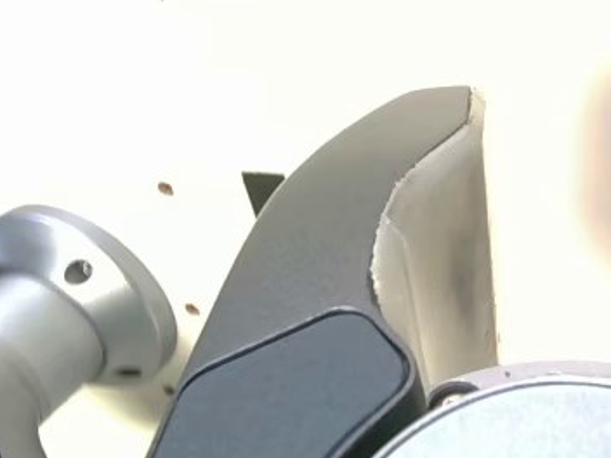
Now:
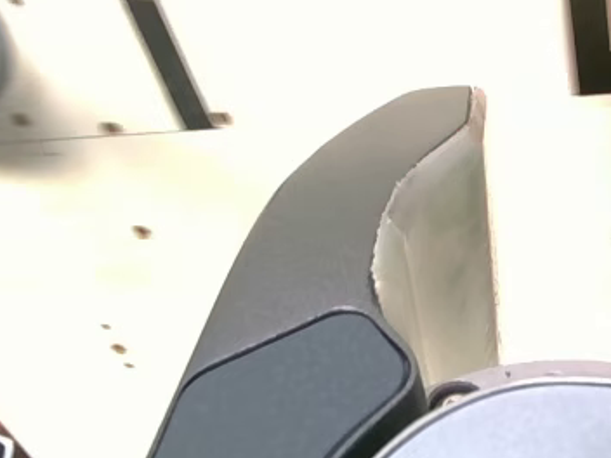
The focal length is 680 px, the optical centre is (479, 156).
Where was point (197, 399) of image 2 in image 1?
on the gripper
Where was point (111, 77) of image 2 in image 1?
hidden
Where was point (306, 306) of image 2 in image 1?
on the gripper
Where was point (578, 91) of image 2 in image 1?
out of view
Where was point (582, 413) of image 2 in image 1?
on the gripper
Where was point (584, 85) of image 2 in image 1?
out of view
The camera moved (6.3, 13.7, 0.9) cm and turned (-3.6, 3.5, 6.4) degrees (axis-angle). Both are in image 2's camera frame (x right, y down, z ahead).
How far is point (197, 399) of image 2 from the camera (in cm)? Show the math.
Match in image 1: it moves with the camera, so can't triangulate
Depth ≈ 6.7 cm
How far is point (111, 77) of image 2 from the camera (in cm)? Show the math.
Match in image 1: hidden, so can't triangulate
Depth ≈ 31.7 cm
